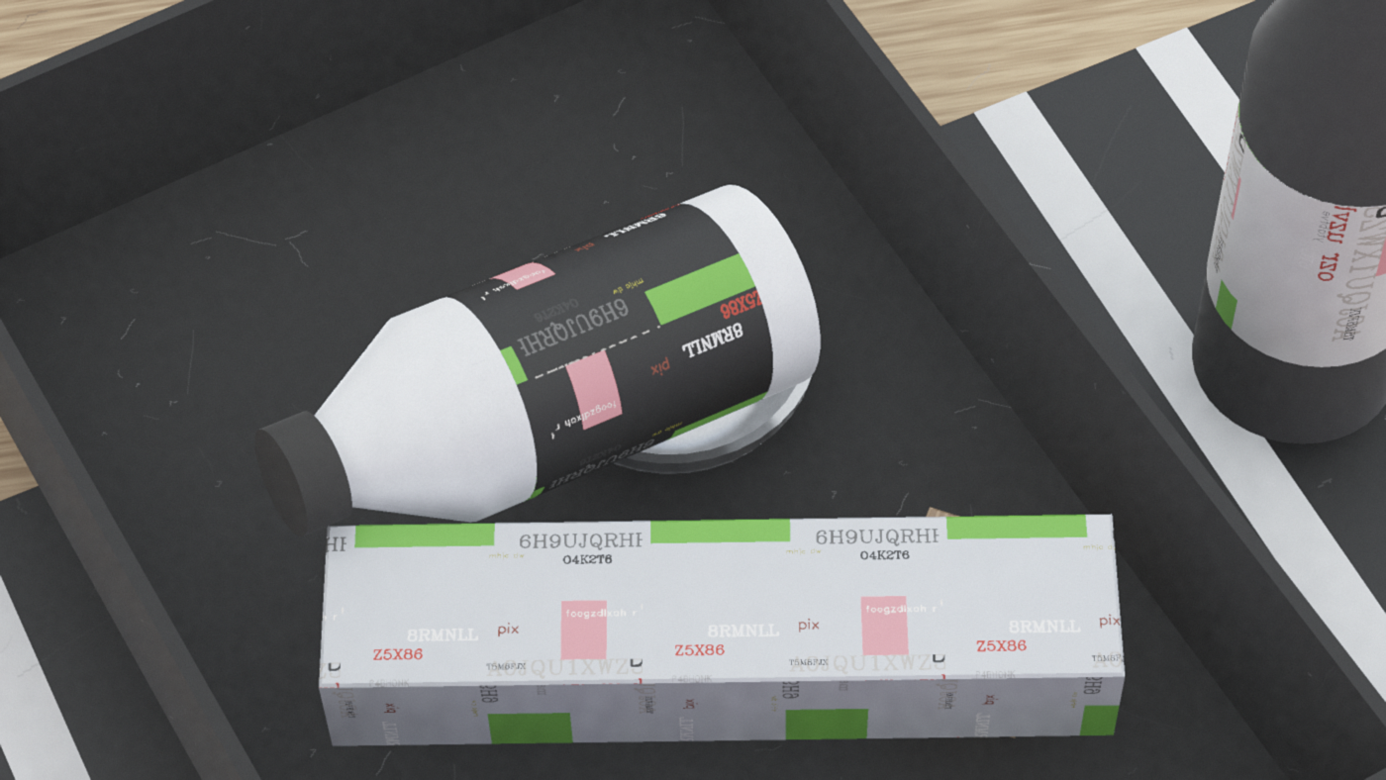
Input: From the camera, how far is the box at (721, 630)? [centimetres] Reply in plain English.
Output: Approximately 90.7 centimeters.
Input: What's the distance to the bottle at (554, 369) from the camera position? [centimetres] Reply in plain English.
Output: It's 92.3 centimeters away.
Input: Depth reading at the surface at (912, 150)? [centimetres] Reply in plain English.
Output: Depth: 101.5 centimeters.
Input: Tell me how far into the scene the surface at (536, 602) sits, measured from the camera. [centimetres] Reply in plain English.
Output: 91.2 centimeters from the camera.
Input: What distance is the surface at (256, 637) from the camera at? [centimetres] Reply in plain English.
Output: It's roughly 99.2 centimeters from the lens.
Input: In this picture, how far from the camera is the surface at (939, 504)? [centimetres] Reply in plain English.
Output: Close to 101.5 centimeters.
